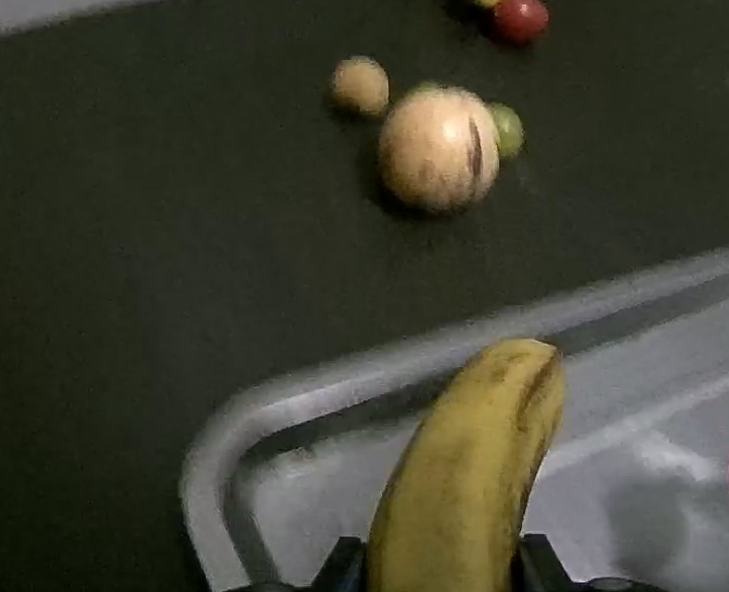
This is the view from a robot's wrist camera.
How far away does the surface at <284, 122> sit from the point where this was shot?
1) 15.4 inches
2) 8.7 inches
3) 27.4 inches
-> 1
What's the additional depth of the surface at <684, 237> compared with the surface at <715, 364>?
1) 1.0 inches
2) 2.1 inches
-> 2
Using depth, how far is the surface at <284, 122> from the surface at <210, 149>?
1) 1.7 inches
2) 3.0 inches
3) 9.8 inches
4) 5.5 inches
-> 1
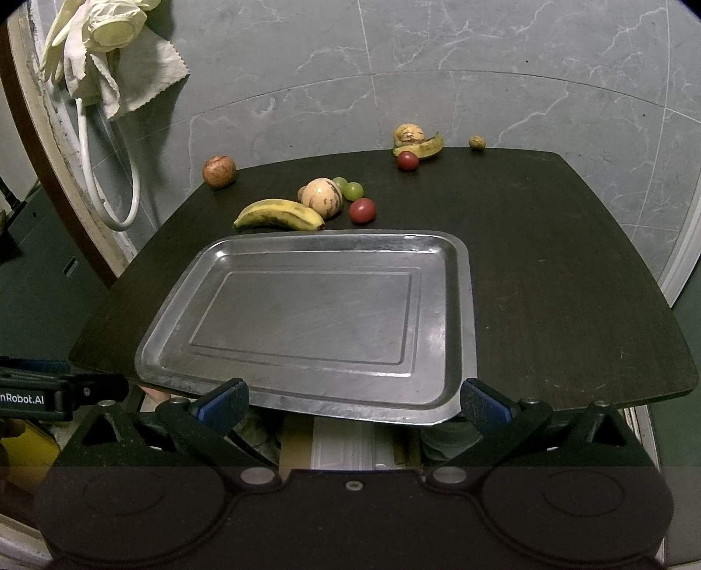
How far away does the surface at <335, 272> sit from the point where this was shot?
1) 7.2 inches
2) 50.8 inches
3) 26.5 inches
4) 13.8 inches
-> 4
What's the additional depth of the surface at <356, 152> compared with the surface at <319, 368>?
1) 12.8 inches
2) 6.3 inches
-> 1
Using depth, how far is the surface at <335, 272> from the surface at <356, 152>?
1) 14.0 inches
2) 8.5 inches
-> 1
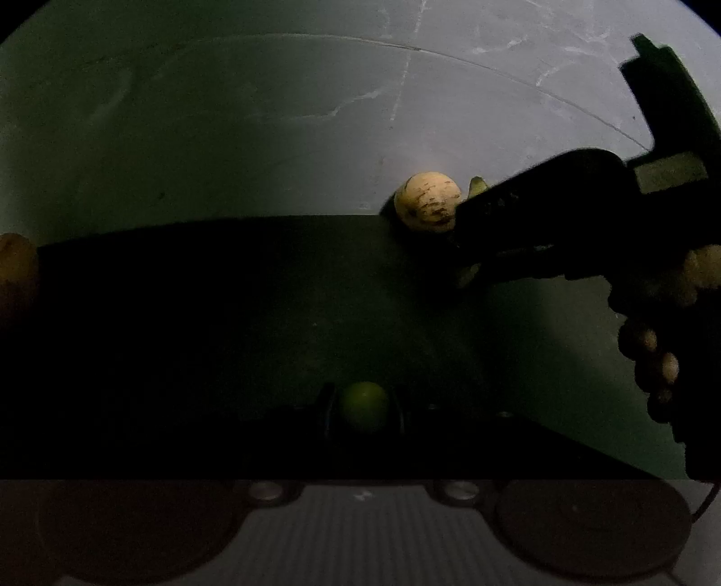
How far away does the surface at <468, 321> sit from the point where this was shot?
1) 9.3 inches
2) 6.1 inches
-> 1
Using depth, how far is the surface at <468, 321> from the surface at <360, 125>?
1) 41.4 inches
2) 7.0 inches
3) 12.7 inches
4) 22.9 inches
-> 2
